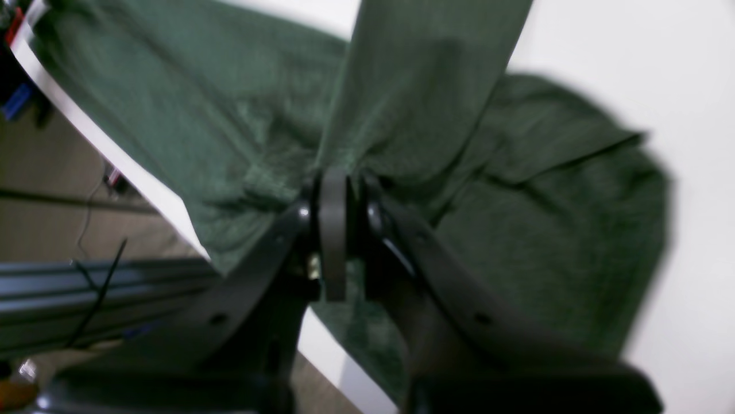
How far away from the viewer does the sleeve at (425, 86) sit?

~22 centimeters.

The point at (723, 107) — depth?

~19 centimeters.

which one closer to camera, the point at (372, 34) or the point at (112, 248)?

The point at (372, 34).

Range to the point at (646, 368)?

~19 centimeters.

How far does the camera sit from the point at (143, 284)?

~34 centimeters.

